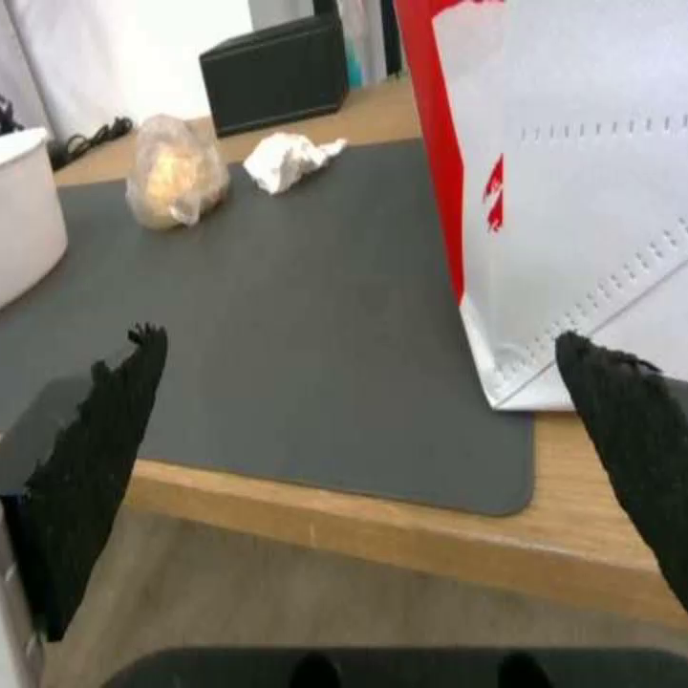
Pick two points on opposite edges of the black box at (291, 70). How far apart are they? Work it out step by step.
True size ≈ 21.3 cm
Endpoints: (206, 91), (345, 58)
Size in the image = √((345 - 206)² + (91 - 58)²) = 143 px
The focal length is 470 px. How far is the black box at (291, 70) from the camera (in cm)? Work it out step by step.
Depth = focal length · true size / size in the image = 470 · 21.3 / 143 = 70.0 cm
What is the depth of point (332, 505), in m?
0.216
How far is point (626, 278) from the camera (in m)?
0.174
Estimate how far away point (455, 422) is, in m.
0.230
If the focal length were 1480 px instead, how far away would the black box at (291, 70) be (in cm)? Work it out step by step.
Depth = focal length · true size / size in the image = 1480 · 21.3 / 143 = 220.4 cm
